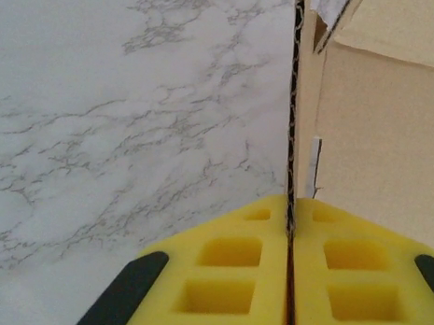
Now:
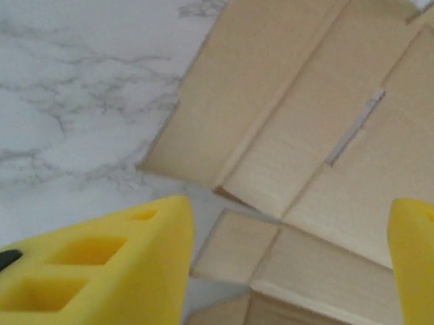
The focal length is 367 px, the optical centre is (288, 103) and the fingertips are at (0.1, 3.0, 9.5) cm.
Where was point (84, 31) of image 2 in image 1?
[28, 95]
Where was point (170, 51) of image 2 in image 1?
[124, 92]
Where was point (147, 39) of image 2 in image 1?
[97, 86]
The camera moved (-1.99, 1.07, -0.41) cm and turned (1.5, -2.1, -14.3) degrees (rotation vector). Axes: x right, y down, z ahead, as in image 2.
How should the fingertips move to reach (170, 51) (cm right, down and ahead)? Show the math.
Same point in image 1: (124, 92)
Lens distortion: small
Without the rotation = (124, 92) rotated by (-1.5, 2.1, 14.3) degrees = (146, 64)
Disparity in x = 146 - 170 = -24 px
Pixels from centre = 146 - 288 = -142 px
Depth = (focal length · move right - pixels from centre · move ahead) / disparity = (367 · (-1.99) - (-142) · (-0.41)) / (-24) = (-730.33 - 58.22) / (-24) = -788.55 / (-24) = 32.9 cm
Right of the camera = (x - centre x) · depth / focal length = (170 - 288) · 32.9 / 367 = -10.6 cm
Down from the camera = (y - centre y) · depth / focal length = (51 - 103) · 32.9 / 367 = -4.7 cm
From the fingertips = (right, down, depth) - fingertips = (-10.6, -4.7, 32.9) - (0.1, 3.0, 9.5) = (-10.7, -7.7, 23.4) cm
Between the fingers? no
